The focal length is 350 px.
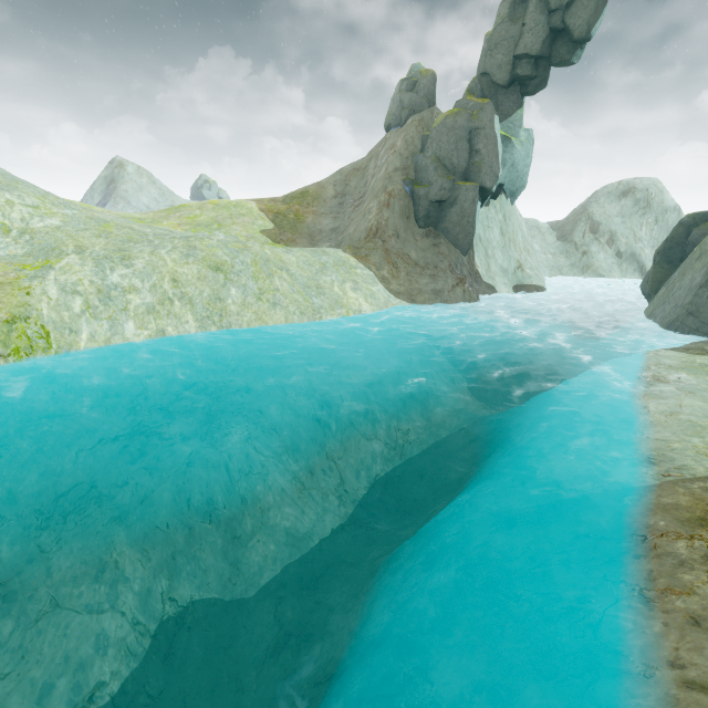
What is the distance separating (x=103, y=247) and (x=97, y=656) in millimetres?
15558

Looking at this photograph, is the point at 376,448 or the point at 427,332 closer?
the point at 376,448

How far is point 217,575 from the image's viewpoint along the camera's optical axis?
11.2m

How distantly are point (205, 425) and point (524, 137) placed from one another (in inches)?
1311

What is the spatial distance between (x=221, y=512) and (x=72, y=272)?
1156 centimetres

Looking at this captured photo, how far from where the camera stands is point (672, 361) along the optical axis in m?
13.7

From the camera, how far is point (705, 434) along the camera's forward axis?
8297 mm

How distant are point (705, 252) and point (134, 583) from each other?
29253mm

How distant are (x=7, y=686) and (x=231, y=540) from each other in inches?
218

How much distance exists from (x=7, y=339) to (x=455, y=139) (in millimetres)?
27955

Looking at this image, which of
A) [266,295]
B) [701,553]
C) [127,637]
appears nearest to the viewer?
[701,553]

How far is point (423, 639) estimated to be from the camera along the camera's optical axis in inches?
231

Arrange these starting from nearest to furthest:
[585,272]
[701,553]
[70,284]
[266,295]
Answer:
[701,553] → [70,284] → [266,295] → [585,272]

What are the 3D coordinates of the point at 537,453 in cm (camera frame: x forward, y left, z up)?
(970, -501, -271)

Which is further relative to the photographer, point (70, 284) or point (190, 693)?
point (70, 284)

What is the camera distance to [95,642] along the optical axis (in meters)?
9.41

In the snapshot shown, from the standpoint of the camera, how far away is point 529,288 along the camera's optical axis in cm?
3120

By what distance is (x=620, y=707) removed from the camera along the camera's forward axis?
3830 mm

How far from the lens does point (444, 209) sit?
2752cm

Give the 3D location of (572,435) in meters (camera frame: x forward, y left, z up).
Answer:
(9.88, -6.09, -2.27)

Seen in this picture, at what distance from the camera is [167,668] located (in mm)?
10156

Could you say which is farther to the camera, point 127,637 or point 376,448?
point 376,448

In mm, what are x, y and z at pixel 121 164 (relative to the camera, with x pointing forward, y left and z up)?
(57688, 37948, 30917)
